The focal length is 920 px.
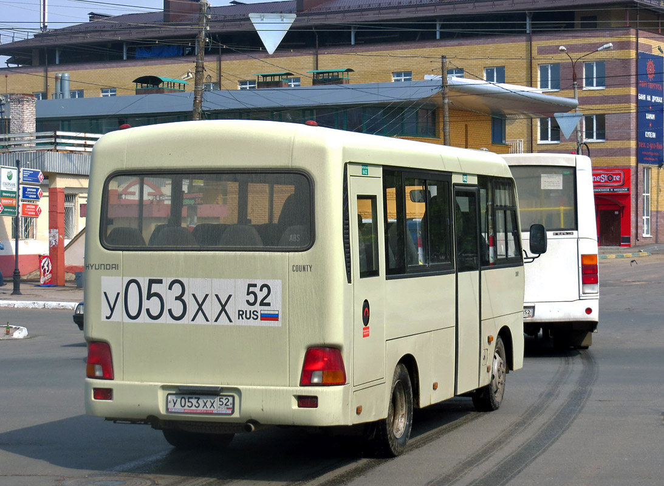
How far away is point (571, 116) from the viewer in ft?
138

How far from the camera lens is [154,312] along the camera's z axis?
6781 mm

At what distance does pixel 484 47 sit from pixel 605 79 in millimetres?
8236

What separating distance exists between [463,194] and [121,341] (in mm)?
3654

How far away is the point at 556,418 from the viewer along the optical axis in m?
9.09

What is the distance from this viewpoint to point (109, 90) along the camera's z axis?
71.3 m

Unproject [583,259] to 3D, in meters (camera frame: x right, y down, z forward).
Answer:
(3.82, 0.24, 13.98)

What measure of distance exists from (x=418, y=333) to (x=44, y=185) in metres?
28.9

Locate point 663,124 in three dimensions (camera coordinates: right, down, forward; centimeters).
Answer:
(2203, -789, 6109)

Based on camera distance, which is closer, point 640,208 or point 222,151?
point 222,151

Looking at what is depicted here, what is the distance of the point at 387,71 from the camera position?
2514 inches

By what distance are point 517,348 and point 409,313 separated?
333 centimetres

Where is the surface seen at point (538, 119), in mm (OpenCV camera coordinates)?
(13684, -8190, 60938)

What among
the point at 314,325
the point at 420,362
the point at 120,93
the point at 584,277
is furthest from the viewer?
the point at 120,93

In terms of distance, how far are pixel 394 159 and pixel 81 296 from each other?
75.5 feet

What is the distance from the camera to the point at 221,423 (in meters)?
6.57

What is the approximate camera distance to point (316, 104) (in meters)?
48.5

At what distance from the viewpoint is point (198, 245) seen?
674 cm

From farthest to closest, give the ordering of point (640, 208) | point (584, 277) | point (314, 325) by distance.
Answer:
point (640, 208) → point (584, 277) → point (314, 325)

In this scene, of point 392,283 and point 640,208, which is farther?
point 640,208

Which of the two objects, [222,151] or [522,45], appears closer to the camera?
[222,151]

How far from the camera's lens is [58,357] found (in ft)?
48.1

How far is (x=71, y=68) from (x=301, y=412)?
71064 mm
